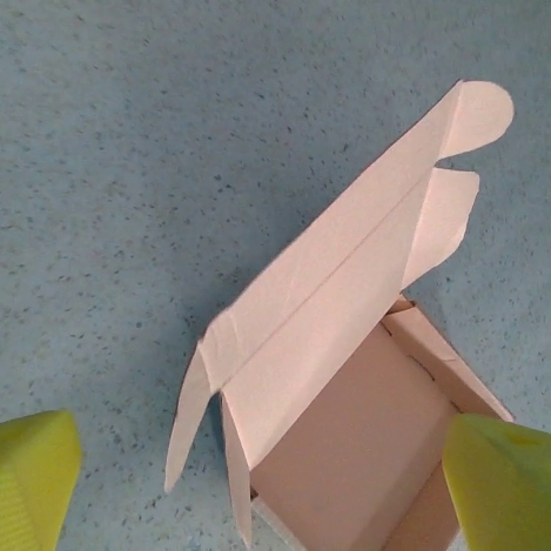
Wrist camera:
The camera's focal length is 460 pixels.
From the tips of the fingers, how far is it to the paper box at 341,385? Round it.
0.22 m

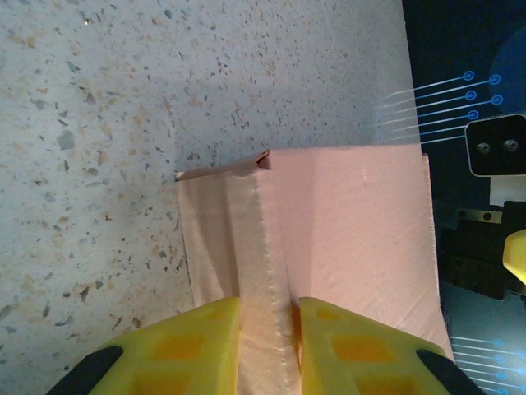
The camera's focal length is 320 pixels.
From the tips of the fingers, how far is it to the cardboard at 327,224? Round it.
0.04 m

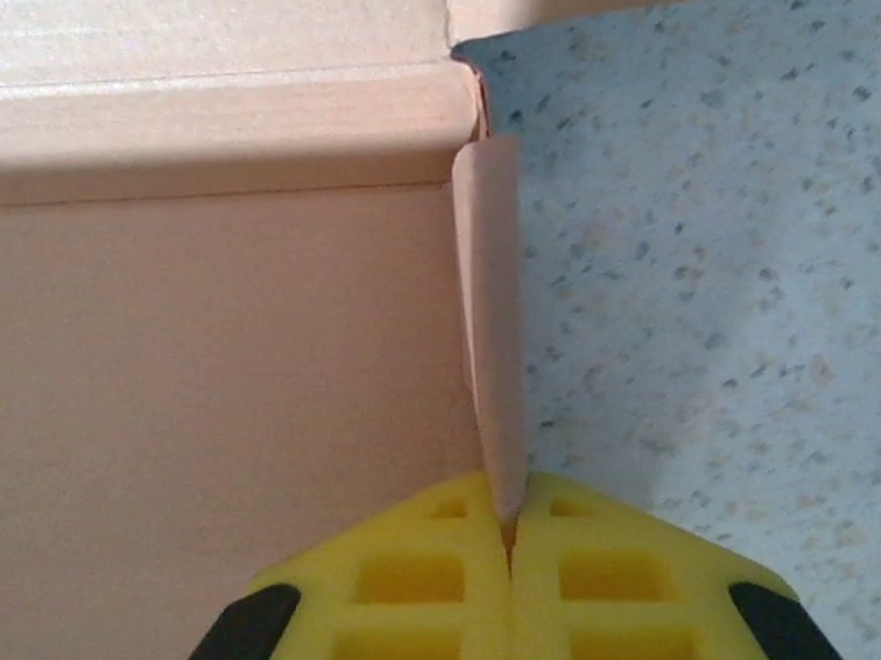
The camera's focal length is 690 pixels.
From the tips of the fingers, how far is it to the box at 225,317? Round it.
0.06 m

